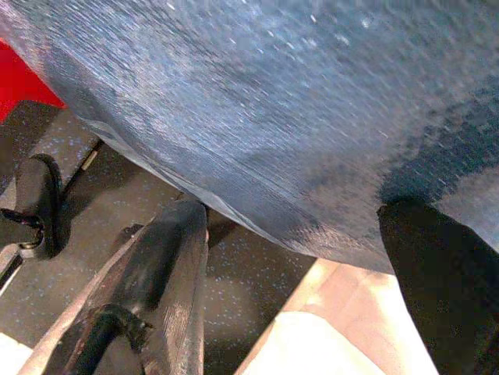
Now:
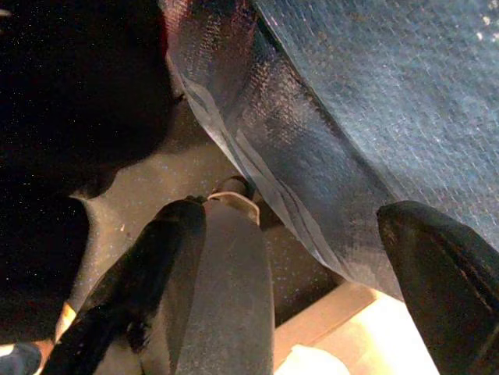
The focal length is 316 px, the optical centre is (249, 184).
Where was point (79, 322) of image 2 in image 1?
on the gripper
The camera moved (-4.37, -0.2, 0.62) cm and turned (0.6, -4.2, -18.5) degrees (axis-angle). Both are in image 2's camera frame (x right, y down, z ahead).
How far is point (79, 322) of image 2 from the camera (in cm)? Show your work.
Match in image 1: it moves with the camera, so can't triangulate
Depth by eye ≈ 5.6 cm
